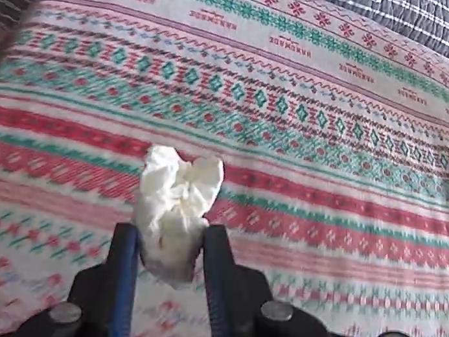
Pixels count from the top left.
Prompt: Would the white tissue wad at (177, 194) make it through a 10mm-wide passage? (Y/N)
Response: N

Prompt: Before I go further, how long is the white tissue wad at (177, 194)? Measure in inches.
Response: Tip to tip, the white tissue wad at (177, 194) measures about 1.4in.

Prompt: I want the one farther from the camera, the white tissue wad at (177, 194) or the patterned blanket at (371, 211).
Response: Given the white tissue wad at (177, 194) and the patterned blanket at (371, 211), the farther one from the lens is the patterned blanket.

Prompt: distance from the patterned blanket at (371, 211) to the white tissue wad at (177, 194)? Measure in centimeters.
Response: A string stretched from the patterned blanket at (371, 211) to the white tissue wad at (177, 194) would measure 20.1cm.

